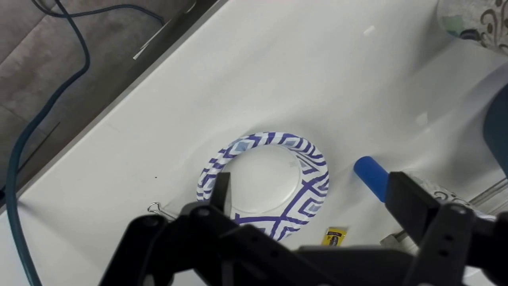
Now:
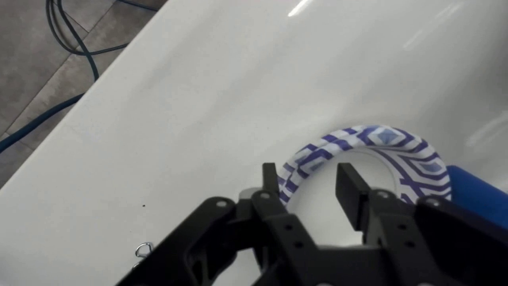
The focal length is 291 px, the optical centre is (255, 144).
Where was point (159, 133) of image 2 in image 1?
[170, 130]
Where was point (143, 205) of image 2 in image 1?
[155, 177]
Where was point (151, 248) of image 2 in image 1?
[159, 206]
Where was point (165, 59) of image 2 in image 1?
[178, 83]
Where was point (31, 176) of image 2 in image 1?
[77, 155]
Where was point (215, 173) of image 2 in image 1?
[207, 157]
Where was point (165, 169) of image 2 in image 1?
[172, 153]
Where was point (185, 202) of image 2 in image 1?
[185, 176]
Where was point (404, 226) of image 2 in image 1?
on the gripper
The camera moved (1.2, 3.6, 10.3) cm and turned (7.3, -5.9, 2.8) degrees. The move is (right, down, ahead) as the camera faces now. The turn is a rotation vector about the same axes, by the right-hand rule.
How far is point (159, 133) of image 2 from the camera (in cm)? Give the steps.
Match in image 1: (170, 130)
Lens distortion: small
Corrected for the turn = (170, 130) rotated by (-7.3, 5.9, -2.8) degrees = (202, 170)
Parallax in x = 202 - 159 = 43 px
Pixels from centre = 202 - 255 = -53 px
Depth = (focal length * move right - pixels from centre * move ahead) / parallax = (291 * 1.2 - (-53) * 10.3) / 43 = (349.2 - (-545.9)) / 43 = 895.1 / 43 = 20.8 cm
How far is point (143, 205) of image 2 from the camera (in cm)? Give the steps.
Match in image 1: (155, 177)
Lens distortion: small
Corrected for the turn = (155, 177) rotated by (-7.3, 5.9, -2.8) degrees = (188, 218)
Parallax in x = 188 - 143 = 45 px
Pixels from centre = 188 - 255 = -67 px
Depth = (focal length * move right - pixels from centre * move ahead) / parallax = (291 * 1.2 - (-67) * 10.3) / 45 = (349.2 - (-690.1)) / 45 = 1039.3 / 45 = 23.1 cm
